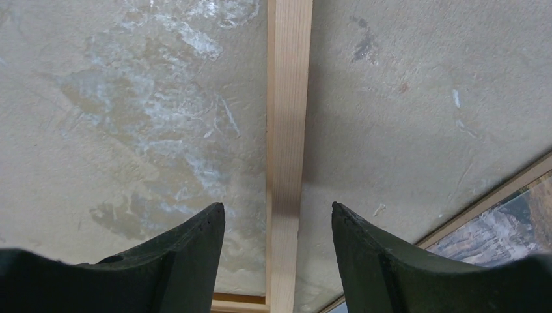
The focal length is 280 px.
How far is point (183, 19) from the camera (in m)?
0.132
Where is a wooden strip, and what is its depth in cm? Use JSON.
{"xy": [290, 12], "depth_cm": 11.1}
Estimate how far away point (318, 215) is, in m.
0.173
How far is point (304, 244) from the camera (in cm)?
18.3
